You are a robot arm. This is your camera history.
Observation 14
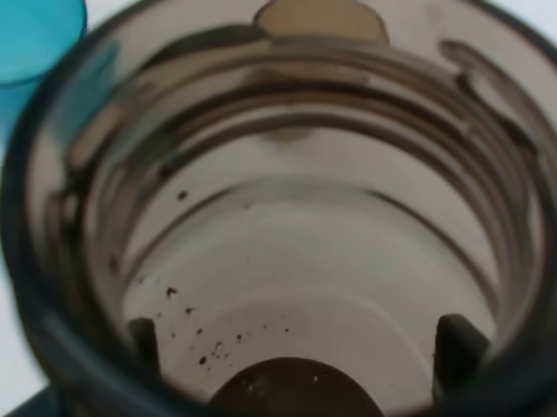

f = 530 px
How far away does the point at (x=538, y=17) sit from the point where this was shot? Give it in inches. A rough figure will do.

17

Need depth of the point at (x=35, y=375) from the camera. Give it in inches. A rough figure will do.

11

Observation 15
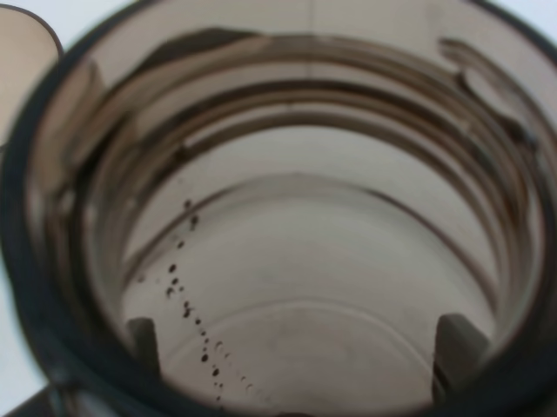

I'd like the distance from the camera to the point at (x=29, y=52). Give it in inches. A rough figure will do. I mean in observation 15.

12

